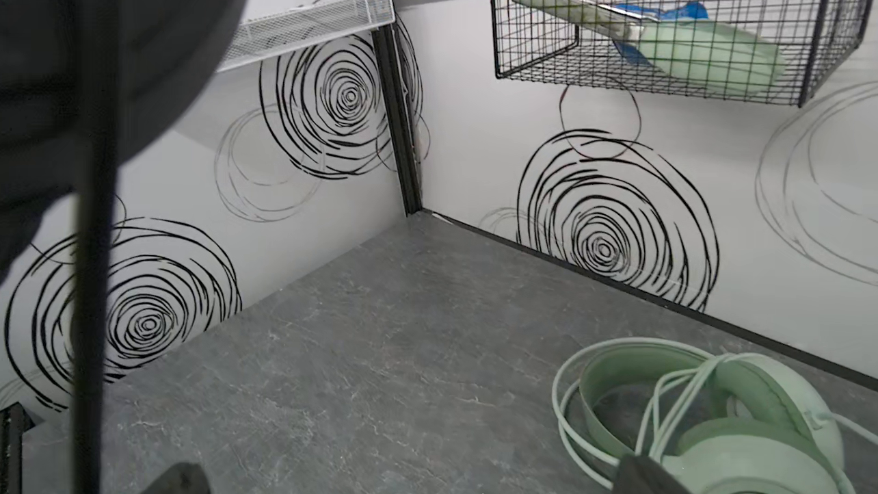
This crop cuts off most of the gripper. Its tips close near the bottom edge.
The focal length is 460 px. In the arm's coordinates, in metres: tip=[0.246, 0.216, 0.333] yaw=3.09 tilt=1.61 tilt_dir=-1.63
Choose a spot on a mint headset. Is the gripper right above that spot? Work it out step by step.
Mint headset: at (760, 462)
Going straight down, the gripper lands: below the image
Gap right in the image ≈ 0.208 m
Gap up in the image ≈ 0.152 m
Image right, in the arm's axes = (cos(yaw), sin(yaw)) = (cos(3.09), sin(3.09)) = (-0.999, 0.052)
Image up, in the arm's axes = (-sin(yaw), cos(yaw)) = (-0.052, -0.999)
Move = gap right · image right + gap up · image up = 0.208 · (-0.999, 0.052) + 0.152 · (-0.052, -0.999) = (-0.216, -0.141) m
New position = tip + move = (0.246, 0.216) + (-0.216, -0.141) = (0.030, 0.075) m
Length of the move = √((-0.216)² + (-0.141)²) = 0.258 m
Lined up (within 0.02 m)? 0.258 ≥ 0.02, so no
